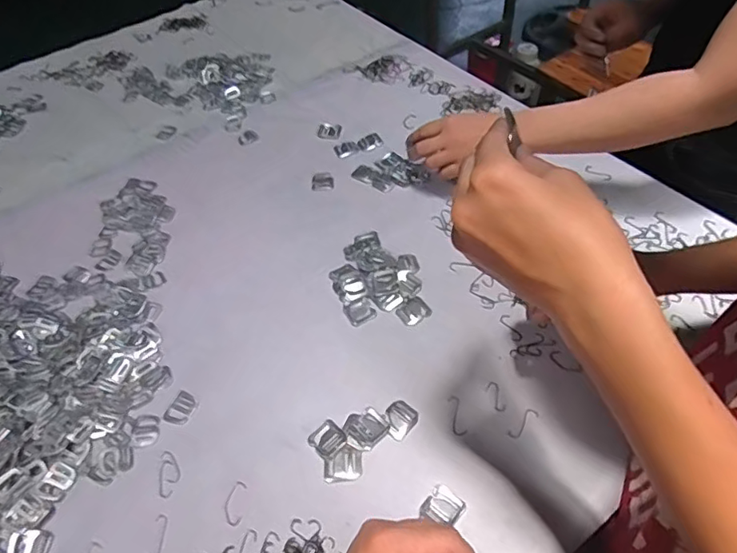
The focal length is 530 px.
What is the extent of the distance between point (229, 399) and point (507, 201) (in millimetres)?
402

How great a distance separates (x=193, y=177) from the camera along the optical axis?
77.4cm

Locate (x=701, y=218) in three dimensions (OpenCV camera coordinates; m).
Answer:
(0.412, -0.072, 0.657)

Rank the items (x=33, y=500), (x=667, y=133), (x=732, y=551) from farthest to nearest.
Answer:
(x=667, y=133) → (x=33, y=500) → (x=732, y=551)

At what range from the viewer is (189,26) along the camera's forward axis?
1090 millimetres

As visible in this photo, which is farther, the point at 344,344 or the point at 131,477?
the point at 344,344

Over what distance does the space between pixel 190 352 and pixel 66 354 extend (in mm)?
132

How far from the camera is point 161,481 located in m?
0.498

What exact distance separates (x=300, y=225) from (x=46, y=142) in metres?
0.473

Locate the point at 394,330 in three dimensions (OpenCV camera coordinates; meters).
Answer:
(0.029, 0.060, 0.586)

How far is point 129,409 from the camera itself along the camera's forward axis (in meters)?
0.545

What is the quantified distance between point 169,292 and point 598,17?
2.135 ft

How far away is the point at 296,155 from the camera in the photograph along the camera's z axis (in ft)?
2.609

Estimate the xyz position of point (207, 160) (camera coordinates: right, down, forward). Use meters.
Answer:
(-0.241, -0.174, 0.794)

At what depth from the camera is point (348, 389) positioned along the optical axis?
54.2cm

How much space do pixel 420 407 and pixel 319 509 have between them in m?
0.134

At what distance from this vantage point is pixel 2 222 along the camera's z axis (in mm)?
763

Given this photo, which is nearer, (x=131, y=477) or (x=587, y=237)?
(x=587, y=237)

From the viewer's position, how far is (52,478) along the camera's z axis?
1.632 feet

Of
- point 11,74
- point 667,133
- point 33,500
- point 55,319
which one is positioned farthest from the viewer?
point 11,74

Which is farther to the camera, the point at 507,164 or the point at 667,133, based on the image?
the point at 667,133

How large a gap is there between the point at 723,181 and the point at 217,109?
761 mm

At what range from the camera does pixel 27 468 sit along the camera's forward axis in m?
0.496
